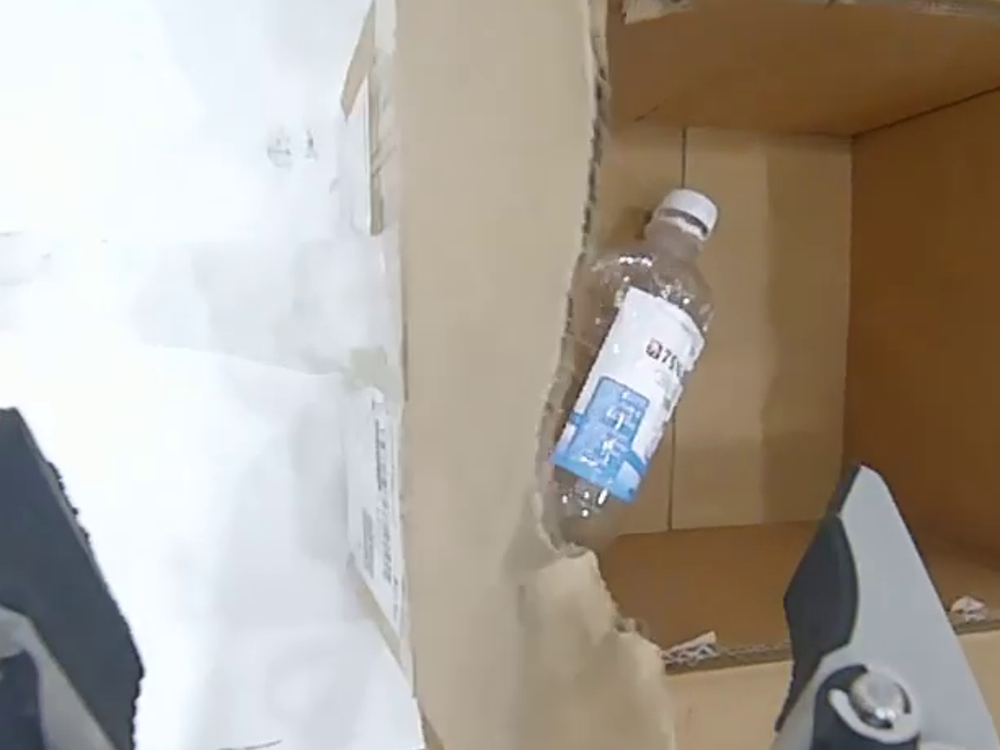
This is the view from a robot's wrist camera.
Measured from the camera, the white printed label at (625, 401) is 34.5 centimetres away.
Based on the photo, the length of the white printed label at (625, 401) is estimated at 8.7 centimetres.
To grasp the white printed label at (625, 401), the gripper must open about 4.1 centimetres.
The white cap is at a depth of 37.1 centimetres.
